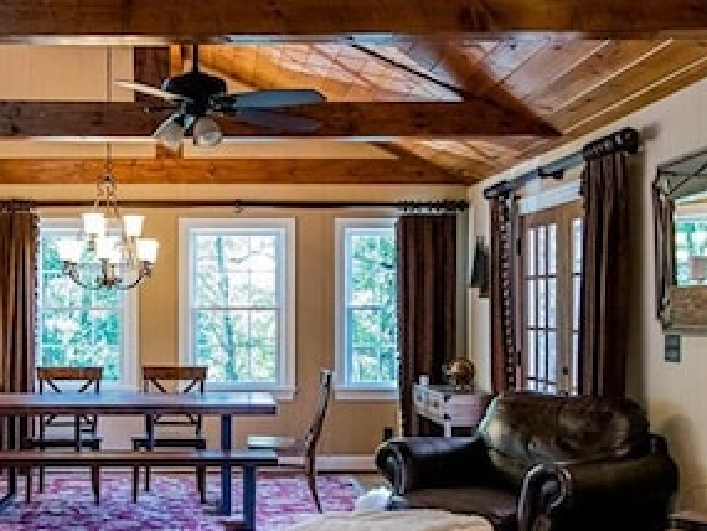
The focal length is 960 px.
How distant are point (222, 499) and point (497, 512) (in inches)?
95.9

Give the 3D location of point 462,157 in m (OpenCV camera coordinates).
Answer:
(0.84, -0.85, 7.87)

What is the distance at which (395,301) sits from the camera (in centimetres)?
843

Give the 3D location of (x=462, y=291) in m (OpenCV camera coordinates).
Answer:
(0.93, 0.24, 8.52)

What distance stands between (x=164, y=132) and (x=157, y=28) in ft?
3.14

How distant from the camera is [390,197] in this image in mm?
8577

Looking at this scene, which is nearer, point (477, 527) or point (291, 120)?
point (477, 527)

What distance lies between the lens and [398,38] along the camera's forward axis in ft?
12.8

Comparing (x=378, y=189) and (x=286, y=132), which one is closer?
(x=286, y=132)

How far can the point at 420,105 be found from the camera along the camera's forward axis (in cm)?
616

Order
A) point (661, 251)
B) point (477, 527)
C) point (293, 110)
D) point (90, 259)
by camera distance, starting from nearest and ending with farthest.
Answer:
point (477, 527) < point (661, 251) < point (293, 110) < point (90, 259)

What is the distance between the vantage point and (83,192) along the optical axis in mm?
8149

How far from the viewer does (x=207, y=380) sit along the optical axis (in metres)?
8.26

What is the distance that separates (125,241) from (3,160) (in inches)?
87.3

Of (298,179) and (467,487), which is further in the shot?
(298,179)

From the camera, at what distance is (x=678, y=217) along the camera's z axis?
16.0ft

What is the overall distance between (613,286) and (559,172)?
123 centimetres

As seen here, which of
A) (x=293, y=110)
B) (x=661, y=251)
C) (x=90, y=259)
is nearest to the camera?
(x=661, y=251)

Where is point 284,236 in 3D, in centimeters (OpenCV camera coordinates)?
(-62, -25, 845)

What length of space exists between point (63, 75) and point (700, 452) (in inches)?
234

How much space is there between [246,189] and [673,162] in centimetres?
422

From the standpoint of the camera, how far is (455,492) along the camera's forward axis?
4.98 metres

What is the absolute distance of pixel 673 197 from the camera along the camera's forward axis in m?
4.90
